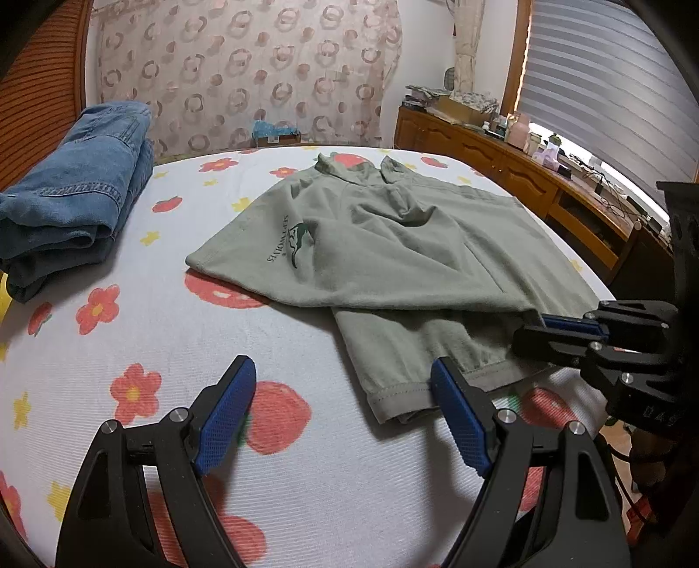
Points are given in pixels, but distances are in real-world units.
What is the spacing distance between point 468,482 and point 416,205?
7.88 inches

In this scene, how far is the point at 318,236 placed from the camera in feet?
0.571

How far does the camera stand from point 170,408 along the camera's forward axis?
0.097 m

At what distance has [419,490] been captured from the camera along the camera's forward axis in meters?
0.087

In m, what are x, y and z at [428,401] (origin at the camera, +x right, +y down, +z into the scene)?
(0.037, 0.047, 0.107)

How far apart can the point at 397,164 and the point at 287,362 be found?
29.9 cm

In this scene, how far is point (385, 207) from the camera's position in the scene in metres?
0.225

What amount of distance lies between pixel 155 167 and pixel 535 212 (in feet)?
4.792

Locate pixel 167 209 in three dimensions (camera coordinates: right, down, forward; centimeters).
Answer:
(-17.0, -8.1, 21.2)

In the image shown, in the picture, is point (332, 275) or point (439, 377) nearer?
point (439, 377)

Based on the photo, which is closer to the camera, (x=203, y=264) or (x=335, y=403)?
(x=335, y=403)

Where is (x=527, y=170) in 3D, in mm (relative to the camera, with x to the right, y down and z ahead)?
(929, -624, 1018)

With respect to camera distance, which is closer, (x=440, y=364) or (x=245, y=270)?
(x=440, y=364)

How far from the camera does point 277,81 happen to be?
1.410 meters

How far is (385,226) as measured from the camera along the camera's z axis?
20.0cm

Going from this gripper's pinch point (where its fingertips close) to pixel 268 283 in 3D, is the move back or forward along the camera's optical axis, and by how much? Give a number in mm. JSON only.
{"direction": "forward", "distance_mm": 25}

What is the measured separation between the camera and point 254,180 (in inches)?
10.41

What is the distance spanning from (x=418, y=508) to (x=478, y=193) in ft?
1.120

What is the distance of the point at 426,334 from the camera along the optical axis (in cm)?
13.3

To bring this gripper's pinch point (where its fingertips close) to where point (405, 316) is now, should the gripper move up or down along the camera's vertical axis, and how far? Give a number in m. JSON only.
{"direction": "up", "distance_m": 0.023}

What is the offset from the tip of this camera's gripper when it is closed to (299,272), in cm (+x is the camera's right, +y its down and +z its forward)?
(-2.6, -4.8, 3.2)

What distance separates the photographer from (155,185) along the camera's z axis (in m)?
0.248

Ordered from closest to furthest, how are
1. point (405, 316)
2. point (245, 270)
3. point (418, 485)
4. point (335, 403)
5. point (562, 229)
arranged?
point (418, 485), point (335, 403), point (405, 316), point (245, 270), point (562, 229)

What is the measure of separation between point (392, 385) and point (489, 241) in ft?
0.537

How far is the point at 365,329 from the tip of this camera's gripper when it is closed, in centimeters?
2.1

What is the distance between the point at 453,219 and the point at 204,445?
9.74 inches

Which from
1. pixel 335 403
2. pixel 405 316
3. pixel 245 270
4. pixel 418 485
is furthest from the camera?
pixel 245 270
